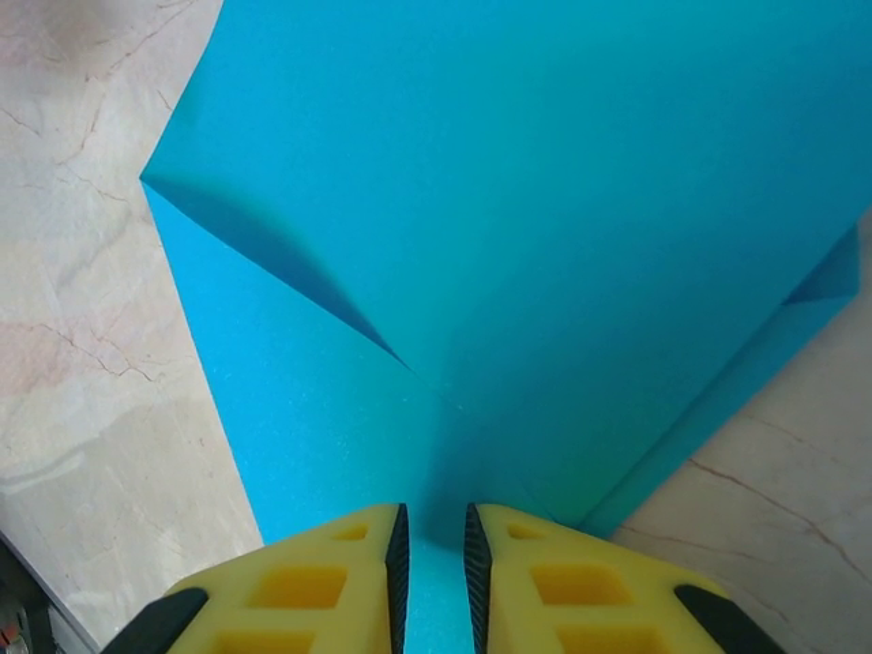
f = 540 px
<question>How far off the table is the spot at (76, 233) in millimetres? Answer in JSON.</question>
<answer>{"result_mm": 0}</answer>
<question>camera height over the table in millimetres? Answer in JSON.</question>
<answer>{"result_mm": 71}</answer>
